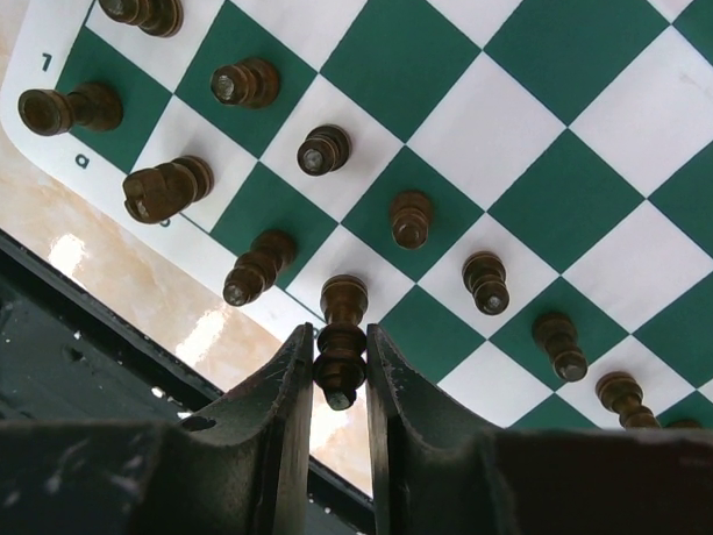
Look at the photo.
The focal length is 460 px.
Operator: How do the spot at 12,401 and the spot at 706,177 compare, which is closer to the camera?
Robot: The spot at 706,177.
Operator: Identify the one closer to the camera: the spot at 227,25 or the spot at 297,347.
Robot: The spot at 297,347.
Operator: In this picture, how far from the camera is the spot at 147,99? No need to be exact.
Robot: 16 centimetres.
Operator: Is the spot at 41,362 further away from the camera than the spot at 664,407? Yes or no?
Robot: Yes.
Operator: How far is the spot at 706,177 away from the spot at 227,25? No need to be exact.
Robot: 16 centimetres.
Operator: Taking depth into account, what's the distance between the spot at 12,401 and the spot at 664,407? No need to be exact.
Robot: 30 centimetres.
